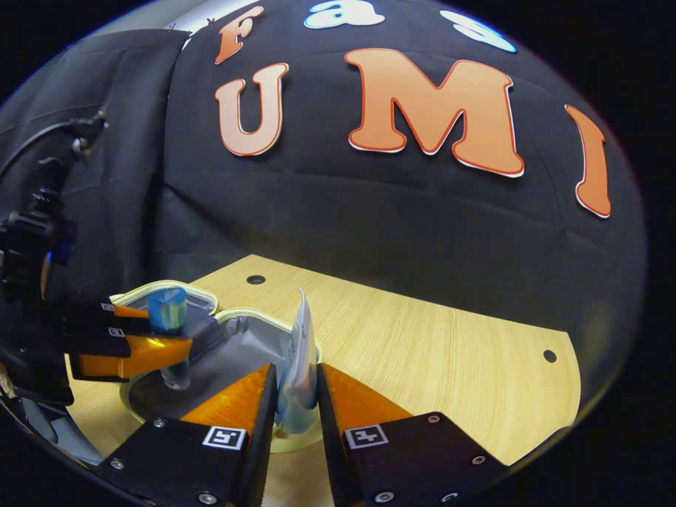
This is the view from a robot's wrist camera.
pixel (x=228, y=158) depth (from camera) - 63.5 centimetres
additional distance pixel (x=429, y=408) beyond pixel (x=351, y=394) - 20.1 centimetres
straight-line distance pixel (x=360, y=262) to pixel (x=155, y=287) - 52.6 centimetres
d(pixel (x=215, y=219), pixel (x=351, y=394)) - 84.9 centimetres
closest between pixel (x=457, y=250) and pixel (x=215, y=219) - pixel (x=457, y=250)
